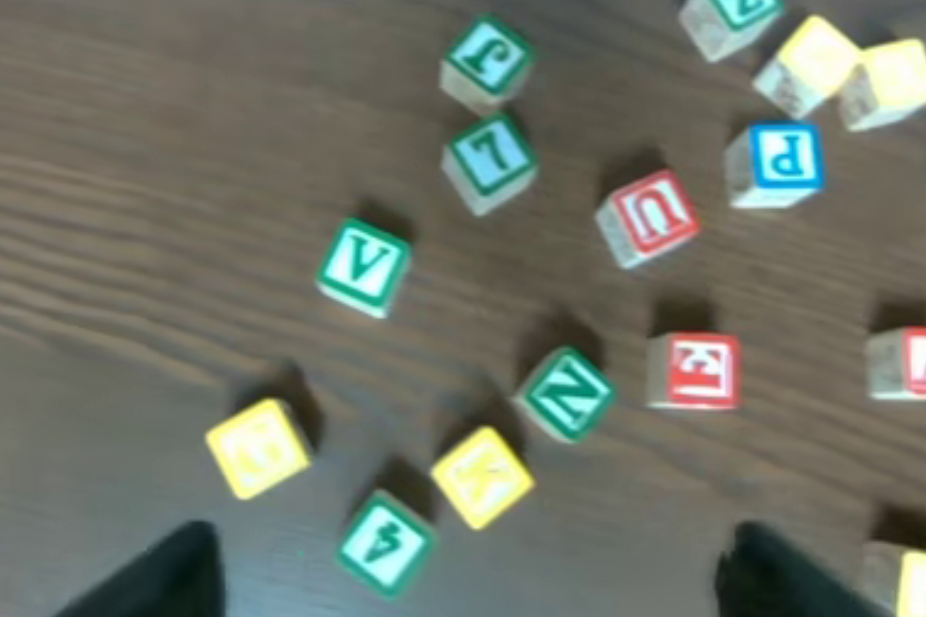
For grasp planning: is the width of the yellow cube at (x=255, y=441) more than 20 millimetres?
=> yes
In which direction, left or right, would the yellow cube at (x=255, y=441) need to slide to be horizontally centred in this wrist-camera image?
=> right
